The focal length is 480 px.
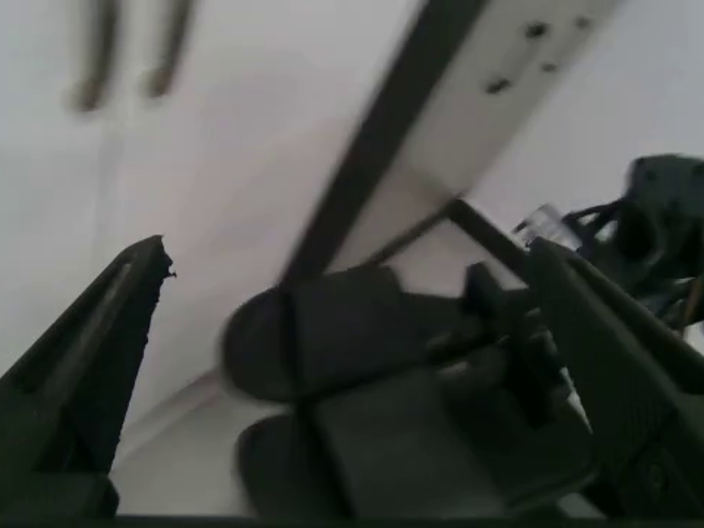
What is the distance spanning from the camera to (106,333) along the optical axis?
0.086m

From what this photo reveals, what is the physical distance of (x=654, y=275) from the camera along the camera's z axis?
0.294m

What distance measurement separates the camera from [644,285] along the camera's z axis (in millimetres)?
292

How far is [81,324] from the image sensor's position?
8.7 centimetres

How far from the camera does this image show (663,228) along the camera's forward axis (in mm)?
289

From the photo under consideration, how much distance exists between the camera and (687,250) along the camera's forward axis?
293mm

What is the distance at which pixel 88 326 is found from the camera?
87 mm

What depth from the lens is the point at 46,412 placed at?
0.225ft

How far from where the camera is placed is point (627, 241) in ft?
0.997
